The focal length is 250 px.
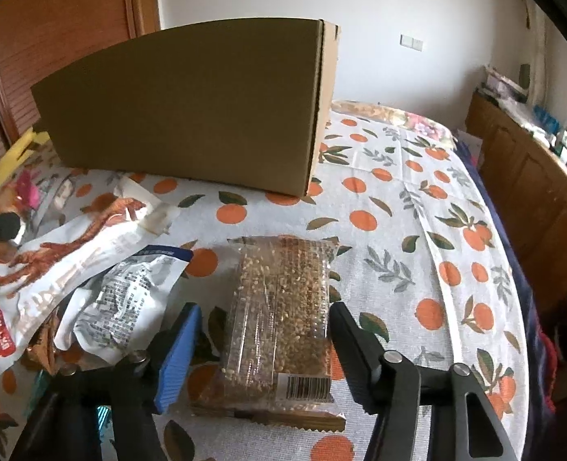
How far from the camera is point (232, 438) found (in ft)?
0.26

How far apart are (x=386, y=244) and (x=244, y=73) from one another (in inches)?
5.42

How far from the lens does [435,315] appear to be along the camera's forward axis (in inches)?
4.86

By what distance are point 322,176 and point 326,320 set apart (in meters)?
0.14

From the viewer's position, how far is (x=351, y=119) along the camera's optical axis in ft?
0.99

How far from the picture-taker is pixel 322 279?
0.12 meters

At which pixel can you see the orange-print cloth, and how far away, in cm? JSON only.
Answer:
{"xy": [454, 201], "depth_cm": 19.9}

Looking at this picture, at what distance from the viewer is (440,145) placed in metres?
0.28

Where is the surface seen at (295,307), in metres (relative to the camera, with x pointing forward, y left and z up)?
(0.104, -0.006, -0.033)

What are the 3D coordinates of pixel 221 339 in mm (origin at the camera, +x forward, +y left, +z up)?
(112, 30, -53)

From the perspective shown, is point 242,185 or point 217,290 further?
point 242,185

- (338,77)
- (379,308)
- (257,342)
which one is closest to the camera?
(257,342)

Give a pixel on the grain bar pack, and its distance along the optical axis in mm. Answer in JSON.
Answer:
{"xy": [281, 319], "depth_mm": 100}

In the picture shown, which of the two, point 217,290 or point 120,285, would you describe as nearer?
point 120,285

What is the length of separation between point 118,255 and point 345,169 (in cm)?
19.2

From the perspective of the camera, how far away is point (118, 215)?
14.5 centimetres

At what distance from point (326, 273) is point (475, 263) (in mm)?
133

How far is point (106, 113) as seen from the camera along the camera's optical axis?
153mm

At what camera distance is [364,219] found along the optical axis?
17.4 centimetres
